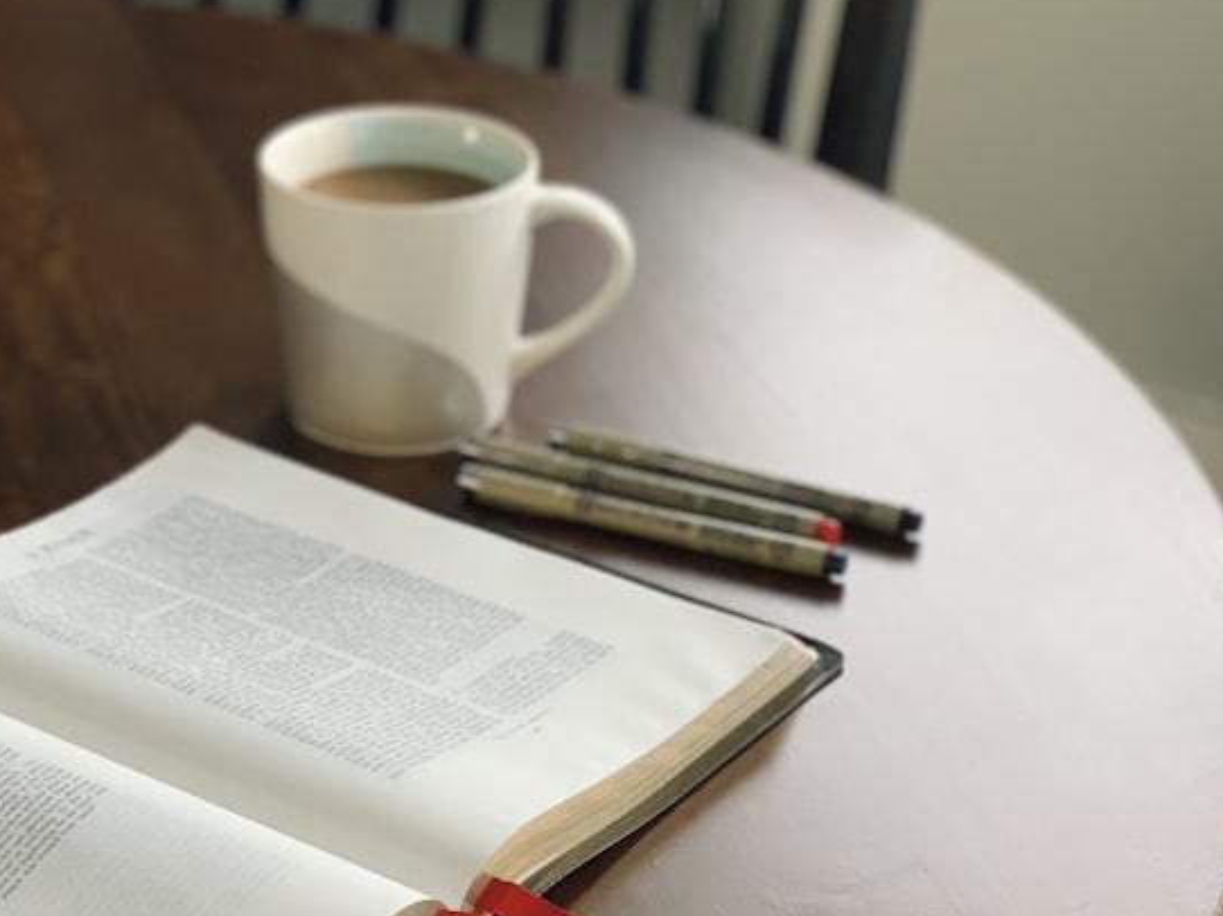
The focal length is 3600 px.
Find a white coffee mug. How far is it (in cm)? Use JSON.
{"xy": [416, 271], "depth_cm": 108.7}
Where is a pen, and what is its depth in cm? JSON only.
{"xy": [650, 524], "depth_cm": 107.3}
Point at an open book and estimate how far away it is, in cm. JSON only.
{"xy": [68, 858], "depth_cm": 91.6}
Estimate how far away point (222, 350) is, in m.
1.194
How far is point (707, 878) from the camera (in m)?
0.938
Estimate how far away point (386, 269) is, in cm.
108.7
